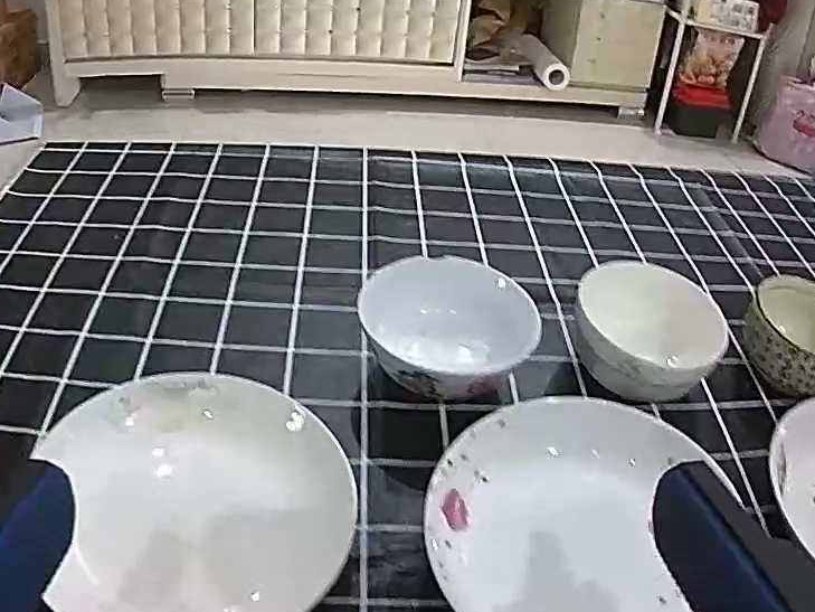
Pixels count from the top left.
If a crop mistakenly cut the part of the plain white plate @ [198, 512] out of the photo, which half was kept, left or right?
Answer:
right
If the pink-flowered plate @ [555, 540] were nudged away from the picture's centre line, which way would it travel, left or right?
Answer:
right
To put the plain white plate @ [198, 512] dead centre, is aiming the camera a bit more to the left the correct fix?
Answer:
yes
